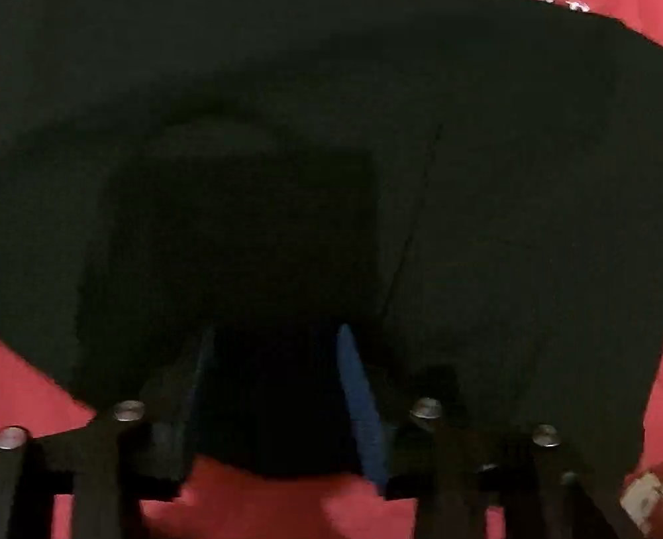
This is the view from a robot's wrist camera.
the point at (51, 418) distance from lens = 6.0 inches
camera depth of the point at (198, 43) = 5.5 inches
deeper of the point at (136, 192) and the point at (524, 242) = the point at (136, 192)
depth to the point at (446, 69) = 4.9 inches
